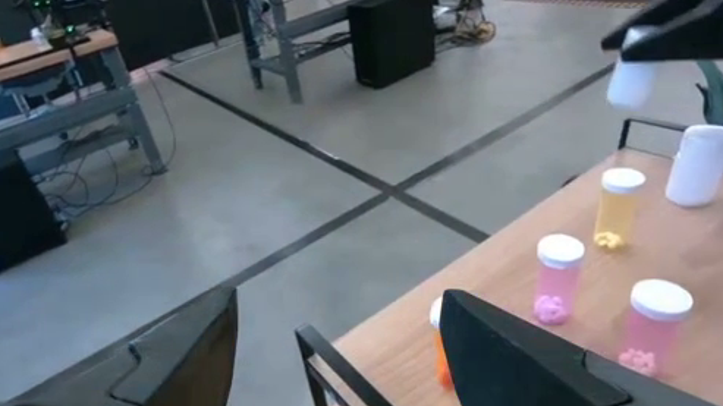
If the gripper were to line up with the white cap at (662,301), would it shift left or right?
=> right
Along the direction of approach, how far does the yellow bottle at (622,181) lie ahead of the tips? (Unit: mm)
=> 241
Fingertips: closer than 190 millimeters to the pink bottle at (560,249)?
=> No.
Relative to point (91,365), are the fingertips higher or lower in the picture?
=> Higher.
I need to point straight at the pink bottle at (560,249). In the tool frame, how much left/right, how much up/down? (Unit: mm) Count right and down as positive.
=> [151, 58]
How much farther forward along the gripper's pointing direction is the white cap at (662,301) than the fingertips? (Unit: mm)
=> 128
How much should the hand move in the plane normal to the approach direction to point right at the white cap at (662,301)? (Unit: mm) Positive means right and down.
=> [181, 67]
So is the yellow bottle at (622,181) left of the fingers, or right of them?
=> right
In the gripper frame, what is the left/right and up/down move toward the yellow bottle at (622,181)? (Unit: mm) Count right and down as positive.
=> [221, 29]
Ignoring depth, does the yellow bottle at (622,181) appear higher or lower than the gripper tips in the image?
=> Higher.
